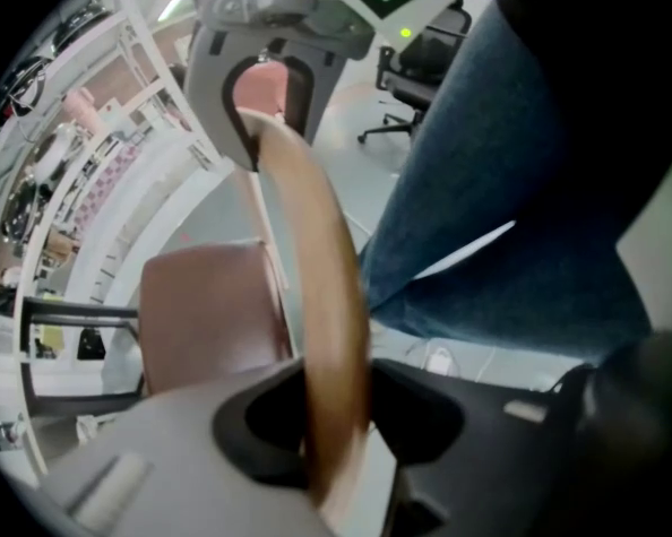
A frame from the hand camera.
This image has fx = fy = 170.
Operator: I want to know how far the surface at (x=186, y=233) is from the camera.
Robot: Roughly 838 millimeters from the viewpoint.
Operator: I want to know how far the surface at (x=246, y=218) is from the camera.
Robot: Roughly 863 millimeters from the viewpoint.
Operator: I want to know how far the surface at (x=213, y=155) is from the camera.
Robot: Roughly 851 millimeters from the viewpoint.
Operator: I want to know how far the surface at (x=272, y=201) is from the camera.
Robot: Roughly 892 millimeters from the viewpoint.
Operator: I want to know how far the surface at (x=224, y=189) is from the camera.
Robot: Roughly 922 millimeters from the viewpoint.
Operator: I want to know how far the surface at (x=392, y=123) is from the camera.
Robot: Roughly 1079 millimeters from the viewpoint.
